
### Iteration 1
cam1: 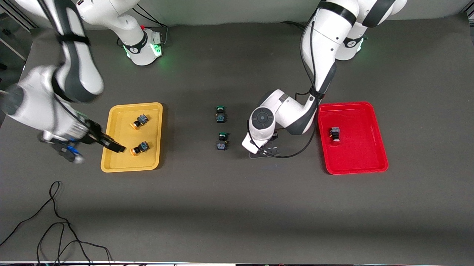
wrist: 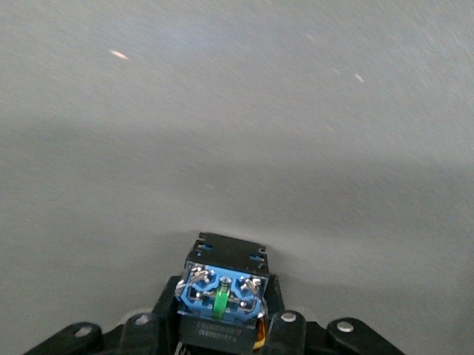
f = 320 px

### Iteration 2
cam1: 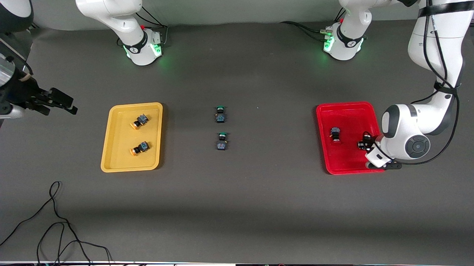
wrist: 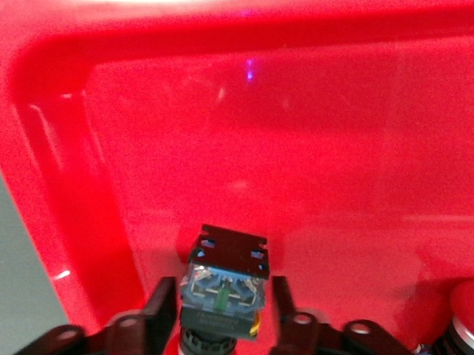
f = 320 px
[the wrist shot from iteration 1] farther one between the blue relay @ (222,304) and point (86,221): point (86,221)
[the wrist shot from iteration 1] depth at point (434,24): 13.0 cm
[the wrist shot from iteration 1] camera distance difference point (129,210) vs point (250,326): 3.4 cm
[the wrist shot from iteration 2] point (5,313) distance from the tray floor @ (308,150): 19.7 cm
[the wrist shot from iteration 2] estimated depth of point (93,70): 12.3 cm
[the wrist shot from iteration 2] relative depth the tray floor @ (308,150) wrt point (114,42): 2.4 cm
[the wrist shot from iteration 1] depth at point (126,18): 14.0 cm
